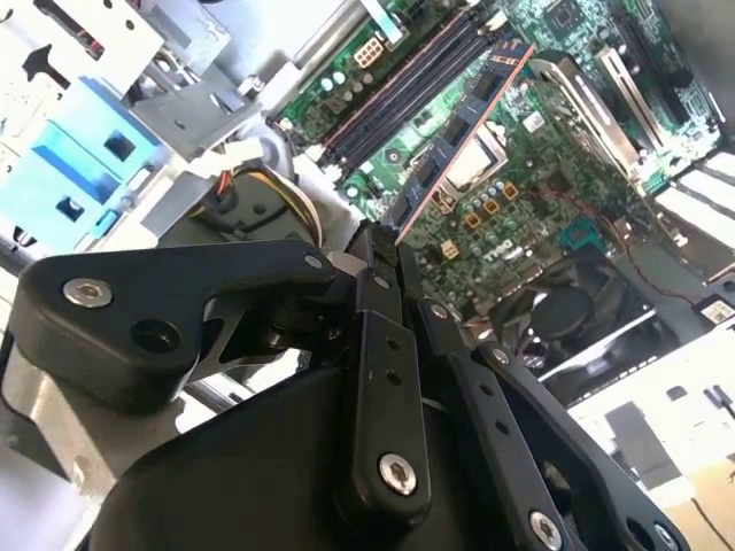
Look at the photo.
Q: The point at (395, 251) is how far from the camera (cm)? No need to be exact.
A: From the lens, the point at (395, 251) is about 15 cm away.
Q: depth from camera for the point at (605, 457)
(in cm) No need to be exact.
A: From the viewpoint of this photo, the point at (605, 457) is 9 cm away.
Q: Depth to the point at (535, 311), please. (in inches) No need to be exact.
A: Relative to the camera, the point at (535, 311) sits at a depth of 13 in.
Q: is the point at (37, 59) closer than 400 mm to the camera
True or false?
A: true
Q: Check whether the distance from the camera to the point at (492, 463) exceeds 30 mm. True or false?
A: true
